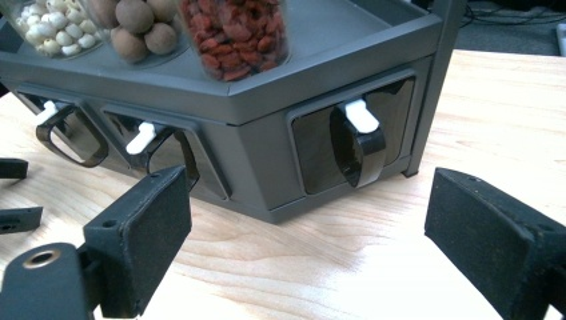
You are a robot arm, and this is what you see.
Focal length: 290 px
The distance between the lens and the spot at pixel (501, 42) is 143.5 cm.
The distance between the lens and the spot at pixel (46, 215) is 28.7 cm.
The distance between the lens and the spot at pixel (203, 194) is 24.9 cm.
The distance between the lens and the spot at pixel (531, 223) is 6.2 cm.
